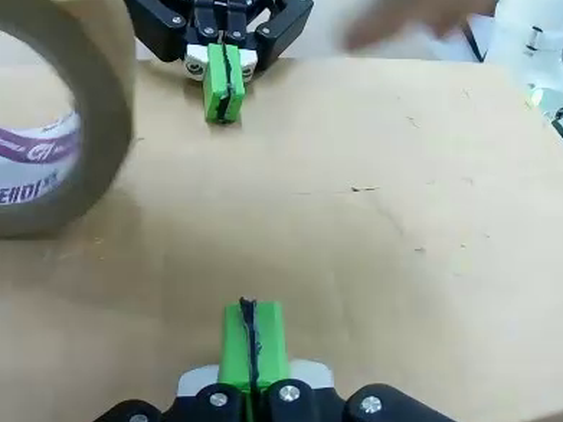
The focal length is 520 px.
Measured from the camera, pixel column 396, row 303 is 18.9 cm away.
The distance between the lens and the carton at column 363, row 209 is 22.5 cm.
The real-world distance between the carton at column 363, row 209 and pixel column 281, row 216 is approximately 3.6 cm.
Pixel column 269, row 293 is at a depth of 18.9 cm.
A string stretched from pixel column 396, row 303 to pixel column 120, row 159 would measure 11.3 cm.
